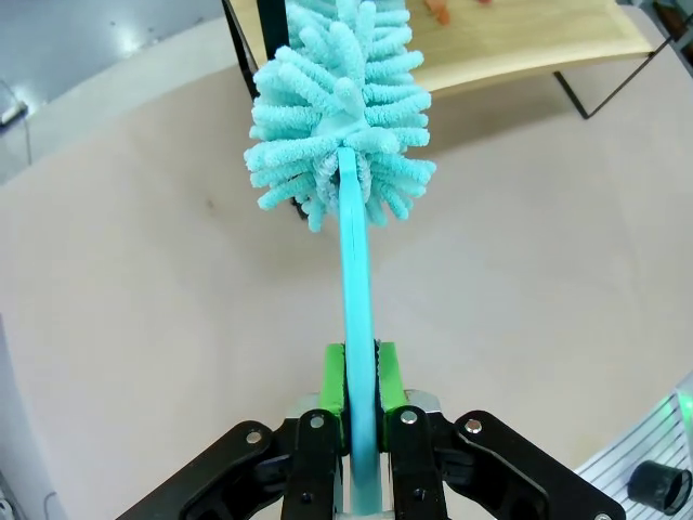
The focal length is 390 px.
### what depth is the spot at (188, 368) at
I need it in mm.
357 millimeters.

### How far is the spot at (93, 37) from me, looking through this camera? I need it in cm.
Roughly 138.1 centimeters from the viewpoint.

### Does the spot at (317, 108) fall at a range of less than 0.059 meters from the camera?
No

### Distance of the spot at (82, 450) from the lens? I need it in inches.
13.0 inches.

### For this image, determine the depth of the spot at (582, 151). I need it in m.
Its depth is about 0.430 meters.

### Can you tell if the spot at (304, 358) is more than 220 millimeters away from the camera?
Yes

